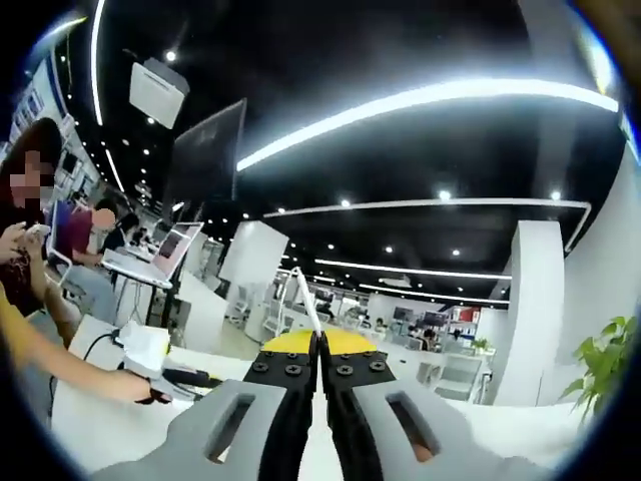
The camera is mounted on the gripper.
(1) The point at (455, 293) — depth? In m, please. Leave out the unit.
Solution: 4.47
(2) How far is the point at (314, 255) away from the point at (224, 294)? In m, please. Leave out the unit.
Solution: 2.46
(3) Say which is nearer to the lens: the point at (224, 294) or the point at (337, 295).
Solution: point at (224, 294)
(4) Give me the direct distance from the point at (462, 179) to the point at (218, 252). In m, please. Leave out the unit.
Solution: 5.57
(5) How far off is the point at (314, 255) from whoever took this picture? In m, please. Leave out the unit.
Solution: 5.47
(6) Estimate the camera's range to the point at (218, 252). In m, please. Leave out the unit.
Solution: 5.26
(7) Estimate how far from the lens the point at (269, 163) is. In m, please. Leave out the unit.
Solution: 3.21
